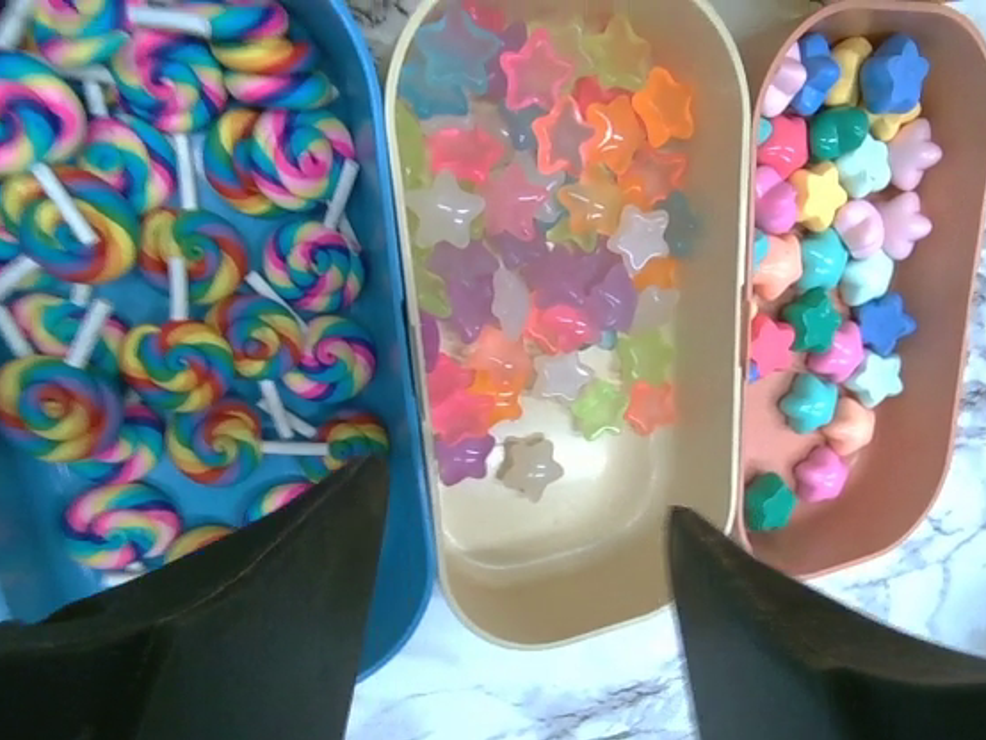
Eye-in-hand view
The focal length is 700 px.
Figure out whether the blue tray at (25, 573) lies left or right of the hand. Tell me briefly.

That's left.

